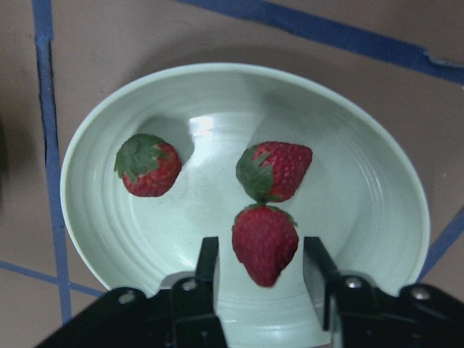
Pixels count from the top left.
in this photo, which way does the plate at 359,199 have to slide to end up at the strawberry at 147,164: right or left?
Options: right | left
left
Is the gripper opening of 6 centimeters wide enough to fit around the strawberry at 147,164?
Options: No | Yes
Yes
